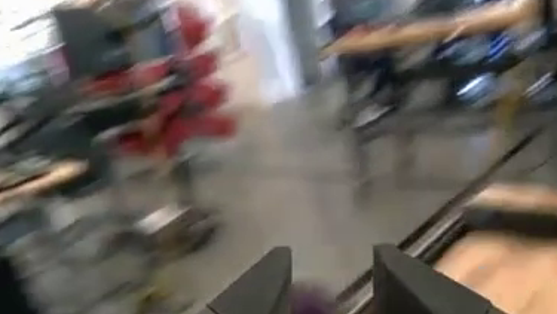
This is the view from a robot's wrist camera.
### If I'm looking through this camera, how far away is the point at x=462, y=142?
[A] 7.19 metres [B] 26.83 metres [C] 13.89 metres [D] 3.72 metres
D

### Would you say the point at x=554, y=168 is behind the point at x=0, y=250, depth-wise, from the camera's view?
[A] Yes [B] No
A

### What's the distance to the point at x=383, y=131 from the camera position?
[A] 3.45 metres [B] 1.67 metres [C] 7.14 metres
A

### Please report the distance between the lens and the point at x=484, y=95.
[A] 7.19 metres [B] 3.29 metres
B

